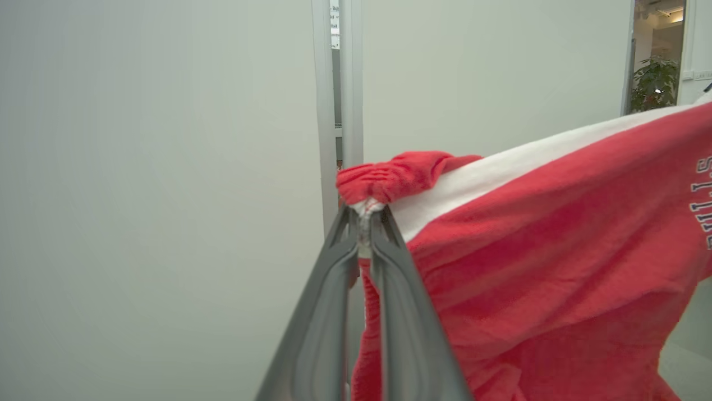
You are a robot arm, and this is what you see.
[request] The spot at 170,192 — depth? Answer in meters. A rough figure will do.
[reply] Somewhere near 0.41 m.
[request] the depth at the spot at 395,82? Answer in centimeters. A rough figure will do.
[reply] Estimated at 53 cm.
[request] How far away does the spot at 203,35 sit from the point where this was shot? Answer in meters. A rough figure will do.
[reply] Its depth is about 0.38 m.
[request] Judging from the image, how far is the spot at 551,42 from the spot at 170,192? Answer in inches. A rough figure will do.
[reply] Close to 32 in.
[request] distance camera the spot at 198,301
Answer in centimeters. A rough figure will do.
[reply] Maybe 47 cm.
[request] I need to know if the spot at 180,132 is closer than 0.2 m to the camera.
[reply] No
